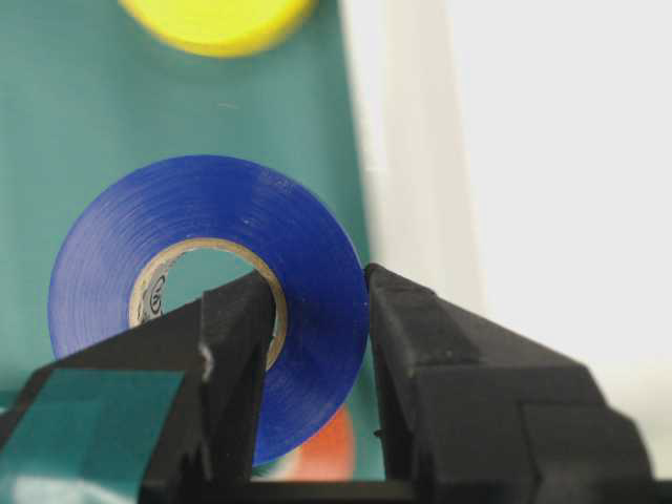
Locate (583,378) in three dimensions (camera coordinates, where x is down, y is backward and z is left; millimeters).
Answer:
(15, -86, -32)

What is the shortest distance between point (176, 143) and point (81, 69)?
4.5 centimetres

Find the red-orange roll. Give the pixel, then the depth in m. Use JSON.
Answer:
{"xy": [336, 453], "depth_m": 0.243}

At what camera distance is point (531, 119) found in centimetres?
25.3

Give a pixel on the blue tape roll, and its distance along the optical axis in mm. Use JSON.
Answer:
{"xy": [209, 201], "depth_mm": 149}

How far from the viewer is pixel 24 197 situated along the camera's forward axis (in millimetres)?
255

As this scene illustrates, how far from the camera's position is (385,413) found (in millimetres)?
130

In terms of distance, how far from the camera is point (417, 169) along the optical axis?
253mm

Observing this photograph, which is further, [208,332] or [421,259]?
[421,259]

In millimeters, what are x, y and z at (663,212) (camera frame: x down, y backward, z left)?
(-18, -254, -123)

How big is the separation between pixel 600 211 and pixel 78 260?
187mm

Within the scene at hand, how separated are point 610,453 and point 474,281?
0.588 ft

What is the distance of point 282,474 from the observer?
0.246 m

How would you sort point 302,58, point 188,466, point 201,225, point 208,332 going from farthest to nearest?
point 302,58 → point 201,225 → point 208,332 → point 188,466

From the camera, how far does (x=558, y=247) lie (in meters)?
0.254

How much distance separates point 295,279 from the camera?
14.5 centimetres

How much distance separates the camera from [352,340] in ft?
0.475

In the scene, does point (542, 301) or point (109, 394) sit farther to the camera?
point (542, 301)

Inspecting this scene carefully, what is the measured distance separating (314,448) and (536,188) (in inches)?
4.92
